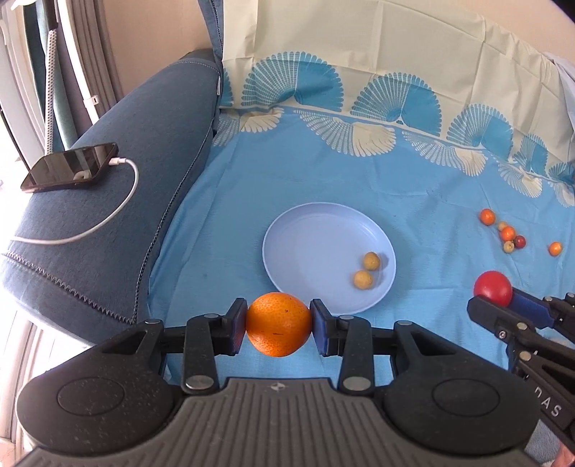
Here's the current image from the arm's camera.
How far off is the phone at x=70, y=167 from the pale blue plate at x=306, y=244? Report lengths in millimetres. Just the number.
348
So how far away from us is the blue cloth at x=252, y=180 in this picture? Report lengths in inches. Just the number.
18.9
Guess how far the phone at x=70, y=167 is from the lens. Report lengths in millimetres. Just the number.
251
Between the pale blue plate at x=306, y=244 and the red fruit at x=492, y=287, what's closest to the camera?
red fruit
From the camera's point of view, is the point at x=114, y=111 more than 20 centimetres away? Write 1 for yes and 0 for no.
1
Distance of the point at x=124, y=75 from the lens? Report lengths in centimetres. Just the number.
72.0
